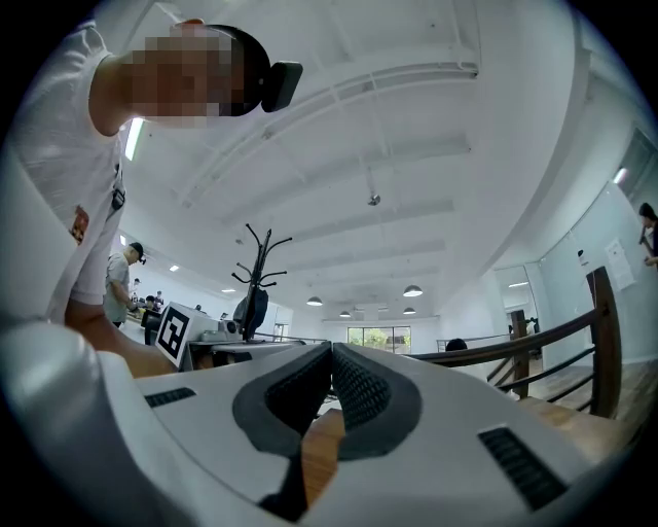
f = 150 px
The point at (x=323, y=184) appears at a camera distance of 2.95 meters.
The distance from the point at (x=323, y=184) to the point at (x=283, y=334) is 6.37 meters.
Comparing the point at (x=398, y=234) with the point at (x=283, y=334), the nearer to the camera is the point at (x=398, y=234).
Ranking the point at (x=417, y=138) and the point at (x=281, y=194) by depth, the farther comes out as the point at (x=281, y=194).
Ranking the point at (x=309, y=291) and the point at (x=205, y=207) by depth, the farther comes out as the point at (x=309, y=291).
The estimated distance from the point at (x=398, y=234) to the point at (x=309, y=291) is 4.60 meters.
